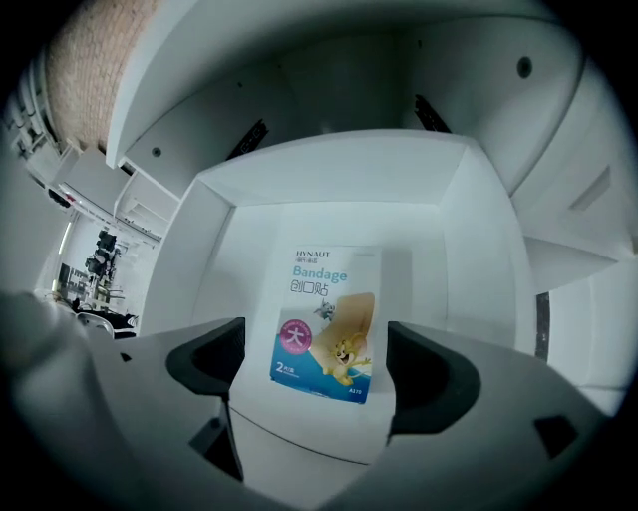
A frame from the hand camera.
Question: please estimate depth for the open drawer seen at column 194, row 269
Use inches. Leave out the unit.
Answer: 7.7

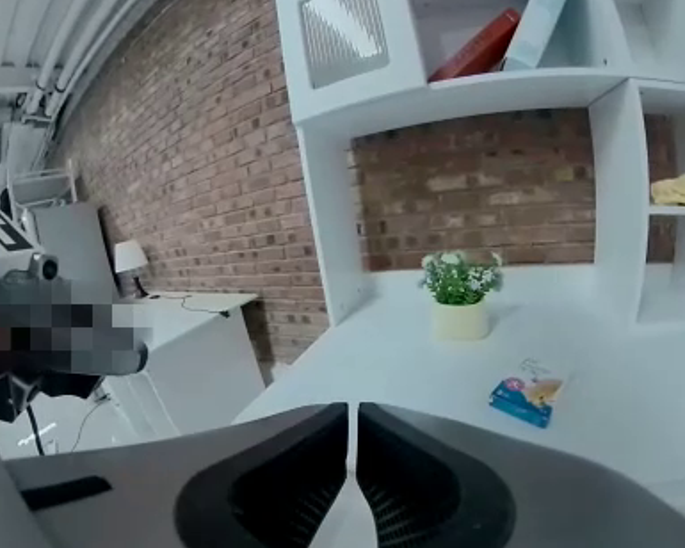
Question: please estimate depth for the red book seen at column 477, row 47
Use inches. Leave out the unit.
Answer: 16.4

